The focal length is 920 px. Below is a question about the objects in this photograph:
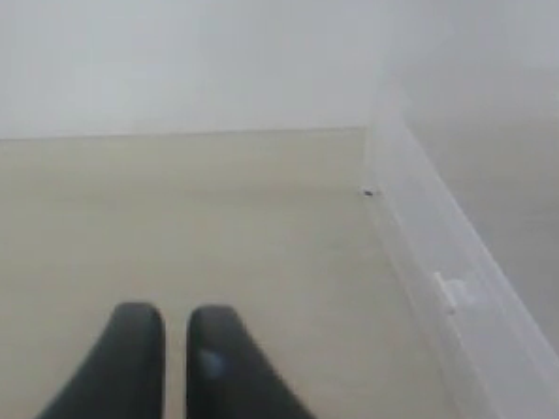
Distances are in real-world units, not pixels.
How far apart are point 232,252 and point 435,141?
0.380 ft

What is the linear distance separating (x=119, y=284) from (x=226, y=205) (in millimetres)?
78

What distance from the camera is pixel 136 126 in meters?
0.48

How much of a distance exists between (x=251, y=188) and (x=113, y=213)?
6.7cm

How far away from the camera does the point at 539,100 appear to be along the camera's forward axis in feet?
1.67

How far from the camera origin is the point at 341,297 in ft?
1.19

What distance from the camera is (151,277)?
1.212 ft

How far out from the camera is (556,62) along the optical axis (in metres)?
0.50

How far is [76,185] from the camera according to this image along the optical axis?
439 mm

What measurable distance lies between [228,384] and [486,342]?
0.21 m

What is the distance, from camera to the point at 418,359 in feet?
1.09

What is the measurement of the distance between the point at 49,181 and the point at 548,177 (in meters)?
0.24

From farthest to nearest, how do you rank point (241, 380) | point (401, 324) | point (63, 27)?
point (63, 27) → point (401, 324) → point (241, 380)

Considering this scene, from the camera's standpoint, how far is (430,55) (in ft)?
1.59

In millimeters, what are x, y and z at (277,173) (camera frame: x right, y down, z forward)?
(-1, -18, 453)

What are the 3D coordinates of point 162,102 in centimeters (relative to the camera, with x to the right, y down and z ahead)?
(-6.1, -5.6, 47.8)

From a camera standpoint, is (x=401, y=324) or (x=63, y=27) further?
(x=63, y=27)

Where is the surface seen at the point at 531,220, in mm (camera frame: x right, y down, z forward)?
(112, 5, 429)

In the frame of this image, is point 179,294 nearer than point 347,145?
Yes

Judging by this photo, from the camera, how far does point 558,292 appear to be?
381 mm

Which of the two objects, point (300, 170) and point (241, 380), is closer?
point (241, 380)

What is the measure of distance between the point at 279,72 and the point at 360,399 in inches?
8.44

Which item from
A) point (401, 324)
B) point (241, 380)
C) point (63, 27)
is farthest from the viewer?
point (63, 27)
